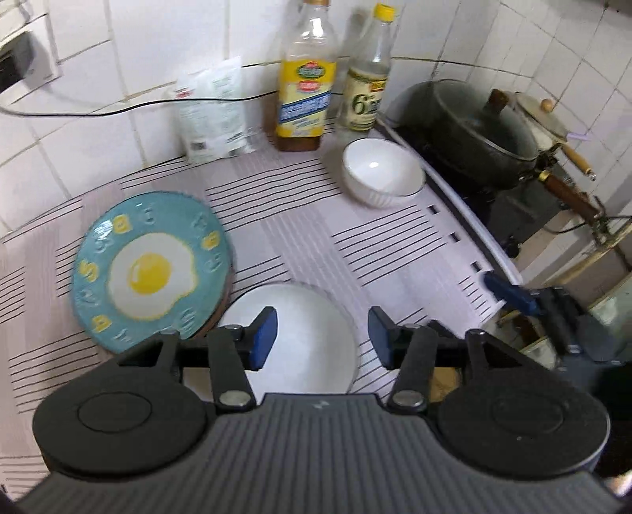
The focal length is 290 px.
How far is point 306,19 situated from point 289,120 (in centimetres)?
15.6

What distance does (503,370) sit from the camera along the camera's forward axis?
6.4cm

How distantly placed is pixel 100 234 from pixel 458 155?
57.8 cm

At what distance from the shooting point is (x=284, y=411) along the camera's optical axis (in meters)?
0.057

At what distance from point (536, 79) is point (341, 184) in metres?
0.997

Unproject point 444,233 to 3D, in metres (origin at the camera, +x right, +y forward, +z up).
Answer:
(0.196, 0.430, 0.025)

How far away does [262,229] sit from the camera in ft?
1.243

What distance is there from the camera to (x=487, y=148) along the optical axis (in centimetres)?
42.9

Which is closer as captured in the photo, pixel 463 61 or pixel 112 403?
pixel 112 403

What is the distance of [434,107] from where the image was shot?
1.589ft

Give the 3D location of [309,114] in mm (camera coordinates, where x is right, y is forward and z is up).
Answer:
(-11, 404, 197)

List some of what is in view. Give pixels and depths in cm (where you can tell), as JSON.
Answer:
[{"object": "smaller ribbed white bowl", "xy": [381, 172], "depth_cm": 44.5}, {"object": "wide white bowl", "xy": [312, 340]}, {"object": "black lidded pot", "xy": [470, 127]}, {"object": "white packet", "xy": [213, 111], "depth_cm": 34.6}]

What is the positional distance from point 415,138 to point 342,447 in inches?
26.09

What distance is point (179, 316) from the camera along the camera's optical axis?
276mm

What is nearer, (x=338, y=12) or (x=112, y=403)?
(x=112, y=403)

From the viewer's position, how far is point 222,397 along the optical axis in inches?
2.37

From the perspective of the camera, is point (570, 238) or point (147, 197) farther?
point (570, 238)

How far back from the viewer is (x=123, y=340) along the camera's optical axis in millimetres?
237
